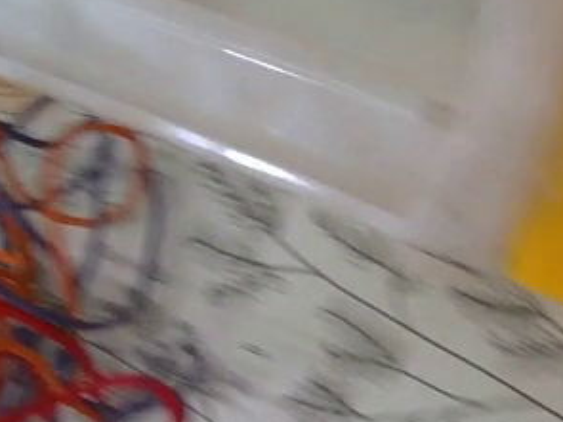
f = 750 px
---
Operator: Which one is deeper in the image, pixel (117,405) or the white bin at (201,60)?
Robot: pixel (117,405)
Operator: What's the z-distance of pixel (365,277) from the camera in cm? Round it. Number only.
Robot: 15
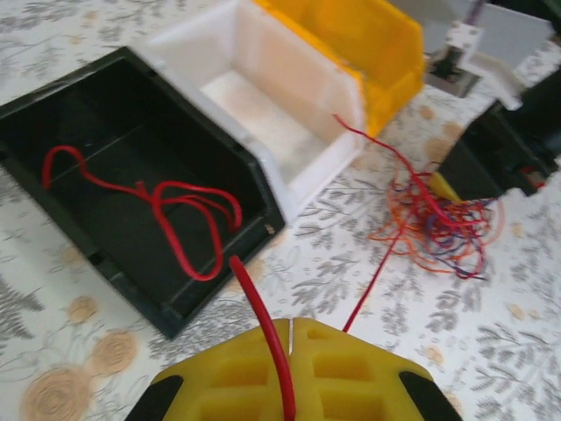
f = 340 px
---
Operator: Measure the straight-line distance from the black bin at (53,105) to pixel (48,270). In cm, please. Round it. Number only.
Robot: 12
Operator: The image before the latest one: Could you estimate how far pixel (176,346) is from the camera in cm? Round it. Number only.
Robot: 16
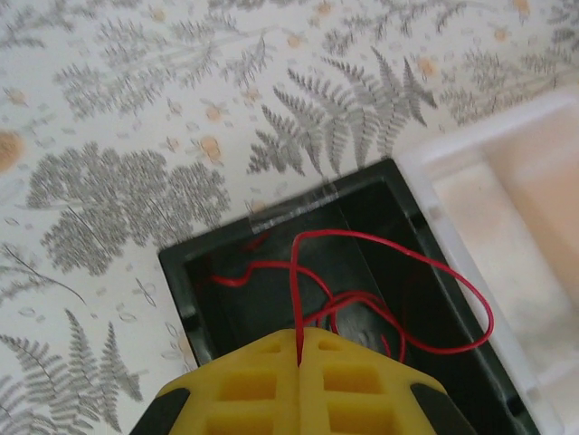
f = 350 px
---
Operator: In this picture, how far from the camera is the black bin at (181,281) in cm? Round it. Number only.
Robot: 15
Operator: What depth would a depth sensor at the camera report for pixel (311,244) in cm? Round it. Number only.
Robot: 24
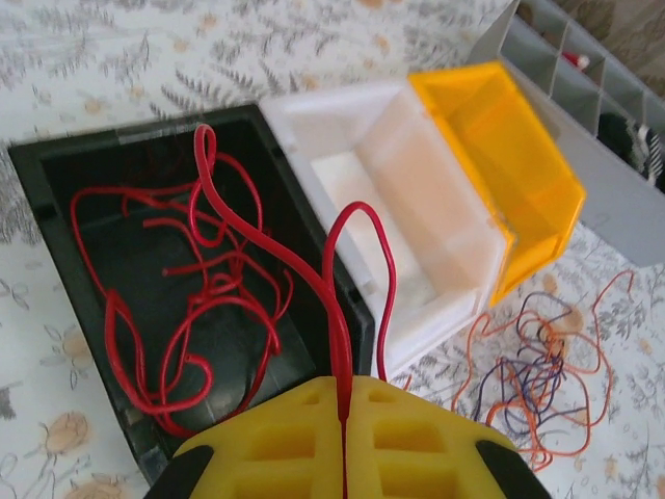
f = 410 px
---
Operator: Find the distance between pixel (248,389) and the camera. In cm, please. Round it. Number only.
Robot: 24
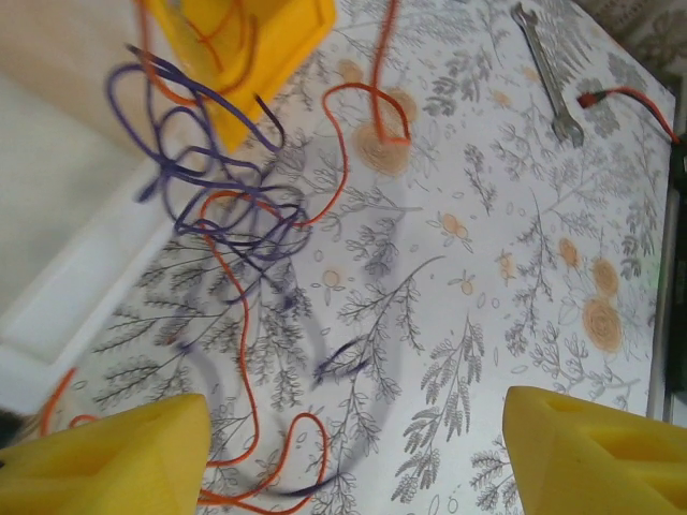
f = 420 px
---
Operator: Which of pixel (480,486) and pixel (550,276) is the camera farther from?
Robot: pixel (550,276)
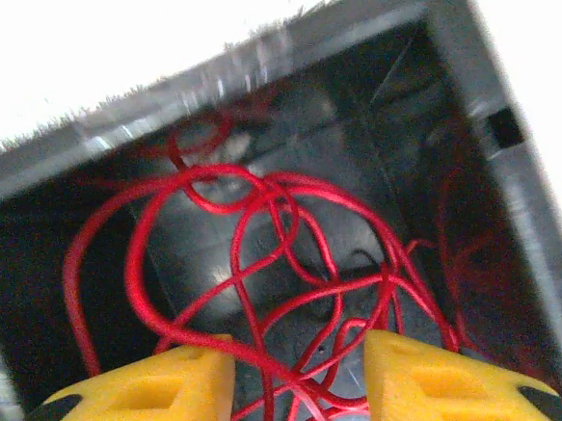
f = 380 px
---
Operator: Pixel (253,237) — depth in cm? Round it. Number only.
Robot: 15
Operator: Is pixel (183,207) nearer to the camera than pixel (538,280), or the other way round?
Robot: pixel (538,280)
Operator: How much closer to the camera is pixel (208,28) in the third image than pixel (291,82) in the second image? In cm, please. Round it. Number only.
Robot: 6
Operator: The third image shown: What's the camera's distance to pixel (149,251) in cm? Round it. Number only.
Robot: 23
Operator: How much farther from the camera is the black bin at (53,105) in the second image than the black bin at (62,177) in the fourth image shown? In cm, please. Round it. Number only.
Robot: 5
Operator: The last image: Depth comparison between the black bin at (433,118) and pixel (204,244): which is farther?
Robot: pixel (204,244)
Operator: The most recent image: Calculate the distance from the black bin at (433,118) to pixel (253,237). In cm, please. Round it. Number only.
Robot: 8
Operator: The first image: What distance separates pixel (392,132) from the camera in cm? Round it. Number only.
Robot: 13
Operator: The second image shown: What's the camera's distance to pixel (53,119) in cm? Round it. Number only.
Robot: 24
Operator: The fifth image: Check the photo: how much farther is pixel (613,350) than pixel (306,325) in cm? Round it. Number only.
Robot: 9
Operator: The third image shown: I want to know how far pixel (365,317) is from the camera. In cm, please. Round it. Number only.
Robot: 23
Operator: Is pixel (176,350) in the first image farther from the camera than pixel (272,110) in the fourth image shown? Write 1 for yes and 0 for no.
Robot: 0
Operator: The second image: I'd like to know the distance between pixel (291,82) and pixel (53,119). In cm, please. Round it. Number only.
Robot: 20
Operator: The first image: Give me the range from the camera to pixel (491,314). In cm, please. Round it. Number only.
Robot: 14
